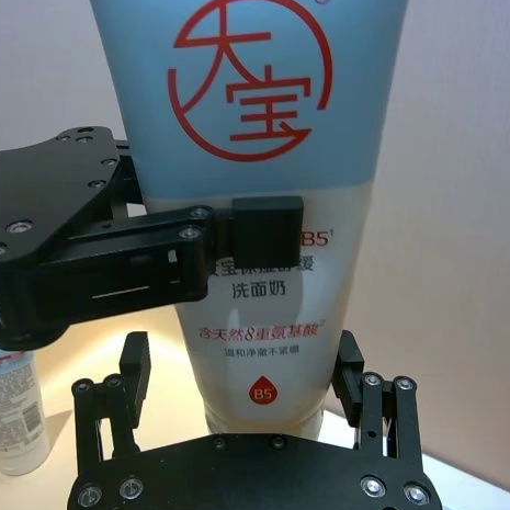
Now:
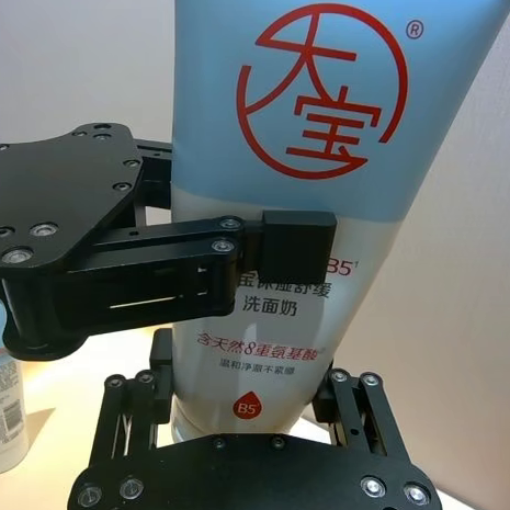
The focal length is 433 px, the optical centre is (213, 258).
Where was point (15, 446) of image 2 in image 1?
[37, 447]
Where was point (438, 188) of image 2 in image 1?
[430, 167]
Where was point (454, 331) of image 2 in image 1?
[459, 310]
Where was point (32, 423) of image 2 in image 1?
[53, 424]
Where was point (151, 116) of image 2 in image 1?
hidden
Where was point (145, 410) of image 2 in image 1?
moved
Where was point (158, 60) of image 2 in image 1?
hidden
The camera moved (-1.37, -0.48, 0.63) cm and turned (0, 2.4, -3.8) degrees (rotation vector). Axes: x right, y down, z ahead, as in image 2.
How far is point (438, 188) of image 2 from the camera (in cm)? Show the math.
Match in image 1: (430, 167)
Lens distortion: small
Without the rotation = (430, 167) rotated by (0, -2.4, 3.8) degrees = (413, 183)
Parallax in x = 413 - 438 = -25 px
Pixels from centre = 413 - 213 = 200 px
Depth = (focal length × move right - pixels from centre × move ahead) / parallax = (433 × (-1.37) - 200 × 0.63) / (-25) = (-593.21 - 126) / (-25) = -719.21 / (-25) = 28.8 cm
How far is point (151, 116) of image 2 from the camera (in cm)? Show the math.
Match in image 1: hidden, so can't triangulate
Estimated depth ≈ 41.9 cm
